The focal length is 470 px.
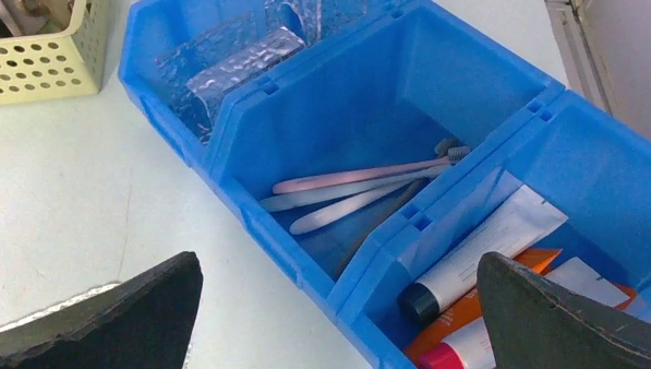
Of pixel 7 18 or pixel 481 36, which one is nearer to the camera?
pixel 481 36

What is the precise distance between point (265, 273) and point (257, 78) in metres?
0.16

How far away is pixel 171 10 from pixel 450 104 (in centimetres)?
26.9

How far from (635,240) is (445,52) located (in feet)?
0.73

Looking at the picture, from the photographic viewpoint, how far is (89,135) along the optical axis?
0.47 meters

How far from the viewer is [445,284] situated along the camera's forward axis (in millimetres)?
348

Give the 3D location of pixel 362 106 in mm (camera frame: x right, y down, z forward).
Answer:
(36, -74, 450)

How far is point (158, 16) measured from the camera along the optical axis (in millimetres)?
423

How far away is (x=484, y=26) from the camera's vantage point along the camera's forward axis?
583 millimetres

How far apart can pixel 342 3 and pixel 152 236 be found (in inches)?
10.10

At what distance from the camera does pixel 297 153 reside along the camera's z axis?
0.42 metres

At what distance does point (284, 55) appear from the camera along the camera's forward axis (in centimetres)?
38.6

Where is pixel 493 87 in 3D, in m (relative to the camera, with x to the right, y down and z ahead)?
(0.144, -0.082, 0.400)

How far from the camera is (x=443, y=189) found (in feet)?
1.00

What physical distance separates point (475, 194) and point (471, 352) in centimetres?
10.5

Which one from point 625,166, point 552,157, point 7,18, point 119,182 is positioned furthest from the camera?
point 7,18

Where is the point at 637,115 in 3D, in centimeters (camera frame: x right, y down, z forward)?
(35.0, -7.8, 51.7)

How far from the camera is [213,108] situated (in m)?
0.37

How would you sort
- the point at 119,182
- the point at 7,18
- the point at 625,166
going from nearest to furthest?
the point at 625,166 < the point at 119,182 < the point at 7,18

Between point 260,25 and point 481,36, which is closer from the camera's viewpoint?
point 481,36

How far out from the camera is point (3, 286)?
1.261 feet

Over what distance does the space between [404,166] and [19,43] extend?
36.5 centimetres
